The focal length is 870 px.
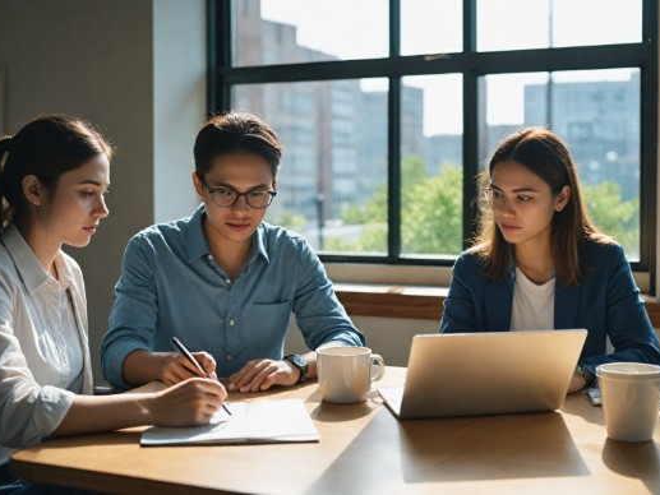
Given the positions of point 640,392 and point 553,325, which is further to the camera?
point 553,325

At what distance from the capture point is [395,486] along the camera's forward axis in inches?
45.2

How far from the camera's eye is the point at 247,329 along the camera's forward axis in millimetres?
2097

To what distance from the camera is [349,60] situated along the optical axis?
3.55 m

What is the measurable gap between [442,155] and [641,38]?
0.83 metres

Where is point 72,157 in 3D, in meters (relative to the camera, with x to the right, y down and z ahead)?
(-0.53, -0.19, 1.78)

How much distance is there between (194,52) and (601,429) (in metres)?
2.74

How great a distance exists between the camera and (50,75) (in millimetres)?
3687

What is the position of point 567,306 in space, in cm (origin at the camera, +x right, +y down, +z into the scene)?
(58, 14, 211)

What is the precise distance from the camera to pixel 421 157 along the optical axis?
3.47 meters

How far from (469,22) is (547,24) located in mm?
290

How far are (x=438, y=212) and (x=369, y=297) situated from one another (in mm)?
484

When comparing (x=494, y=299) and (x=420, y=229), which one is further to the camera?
(x=420, y=229)

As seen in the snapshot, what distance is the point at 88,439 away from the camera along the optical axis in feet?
4.45

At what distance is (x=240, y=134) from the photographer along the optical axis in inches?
78.2

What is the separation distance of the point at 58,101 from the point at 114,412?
260 centimetres

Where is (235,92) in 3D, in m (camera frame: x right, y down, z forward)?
(-0.42, -0.68, 3.81)

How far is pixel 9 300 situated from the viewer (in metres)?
1.56

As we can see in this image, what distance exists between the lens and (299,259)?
2.17 metres

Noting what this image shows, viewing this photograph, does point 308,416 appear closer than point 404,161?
Yes

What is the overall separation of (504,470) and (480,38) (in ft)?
7.95

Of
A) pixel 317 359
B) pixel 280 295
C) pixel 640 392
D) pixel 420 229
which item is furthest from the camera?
pixel 420 229

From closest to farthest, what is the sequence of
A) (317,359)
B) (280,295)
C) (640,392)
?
(640,392)
(317,359)
(280,295)
